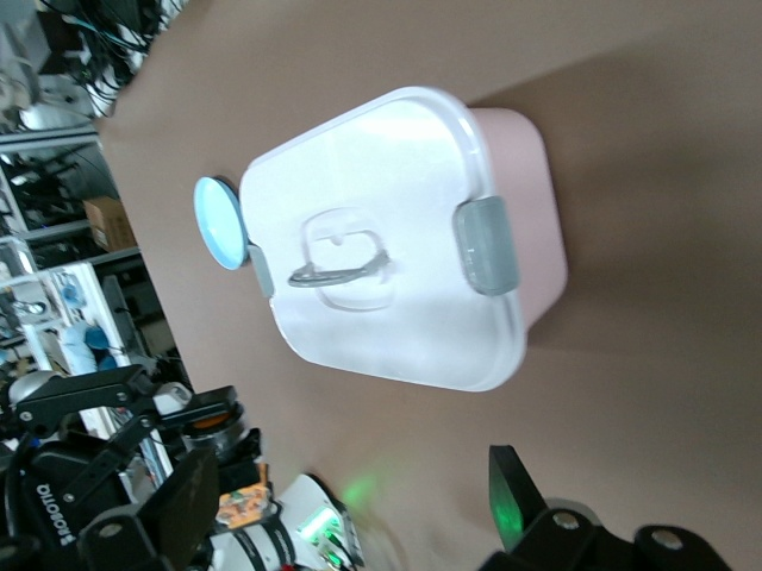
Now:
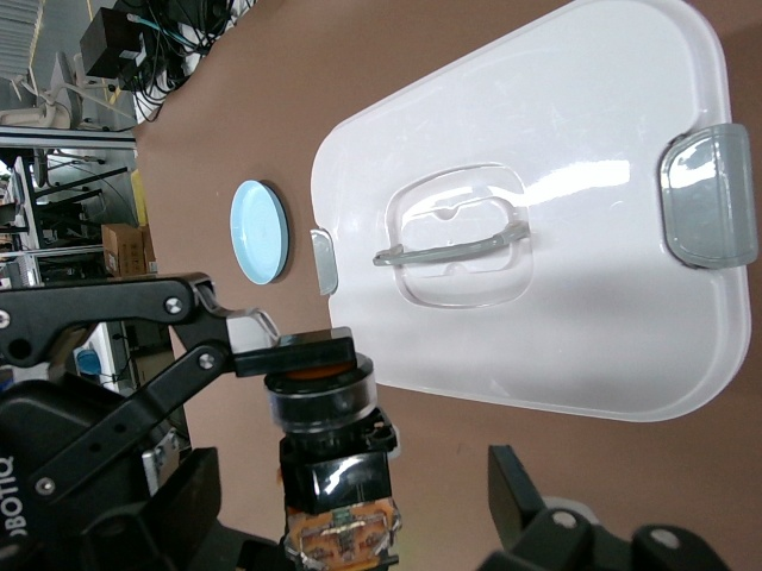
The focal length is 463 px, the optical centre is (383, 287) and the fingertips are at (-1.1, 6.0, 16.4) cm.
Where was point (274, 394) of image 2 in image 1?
[187, 438]
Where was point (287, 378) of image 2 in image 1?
[193, 427]
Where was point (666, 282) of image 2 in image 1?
[468, 302]
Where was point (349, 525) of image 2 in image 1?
[241, 499]
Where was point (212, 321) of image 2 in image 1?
[145, 399]
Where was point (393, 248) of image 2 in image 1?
[306, 265]
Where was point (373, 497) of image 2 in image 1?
[250, 483]
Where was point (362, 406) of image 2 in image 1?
[240, 433]
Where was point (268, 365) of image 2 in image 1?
[182, 420]
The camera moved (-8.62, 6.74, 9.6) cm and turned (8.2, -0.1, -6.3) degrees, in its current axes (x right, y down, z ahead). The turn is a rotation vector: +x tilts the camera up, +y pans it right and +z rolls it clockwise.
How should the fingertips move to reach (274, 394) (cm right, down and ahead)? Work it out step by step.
In image 1: (187, 438)
Lens distortion: small
With the camera's turn undone = (187, 438) rotated by (-8.2, 0.1, 6.3) degrees = (157, 491)
Shift in x = 157 - 274 = -117 px
Pixels from centre = 157 - 383 = -226 px
Depth = (focal length · move right - pixels from centre · move ahead) / shift = (463 · (-8.62) - (-226) · 9.6) / (-117) = (-3991.06 - (-2169.6)) / (-117) = -1821.46 / (-117) = 15.6 cm
Right of the camera = (x - centre x) · depth / focal length = (274 - 383) · 15.6 / 463 = -3.7 cm
Down from the camera = (y - centre y) · depth / focal length = (394 - 287) · 15.6 / 463 = 3.6 cm
From the fingertips = (right, down, depth) - fingertips = (-3.7, 3.6, 15.6) - (-1.1, 6.0, 16.4) = (-2.6, -2.4, -0.8) cm
Between the fingers? no
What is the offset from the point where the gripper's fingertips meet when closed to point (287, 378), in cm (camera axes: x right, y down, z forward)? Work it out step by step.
In image 1: (193, 427)
Lens distortion: small
With the camera's turn undone = (193, 427) rotated by (-8.2, 0.1, 6.3) degrees = (165, 479)
Shift in x = 165 - 287 = -122 px
Pixels from centre = 165 - 383 = -218 px
Depth = (focal length · move right - pixels from centre · move ahead) / shift = (463 · (-8.62) - (-218) · 9.6) / (-122) = (-3991.06 - (-2092.8)) / (-122) = -1898.26 / (-122) = 15.6 cm
Right of the camera = (x - centre x) · depth / focal length = (287 - 383) · 15.6 / 463 = -3.2 cm
Down from the camera = (y - centre y) · depth / focal length = (378 - 287) · 15.6 / 463 = 3.1 cm
From the fingertips = (right, down, depth) - fingertips = (-3.2, 3.1, 15.6) - (-1.1, 6.0, 16.4) = (-2.1, -2.9, -0.8) cm
Between the fingers? no
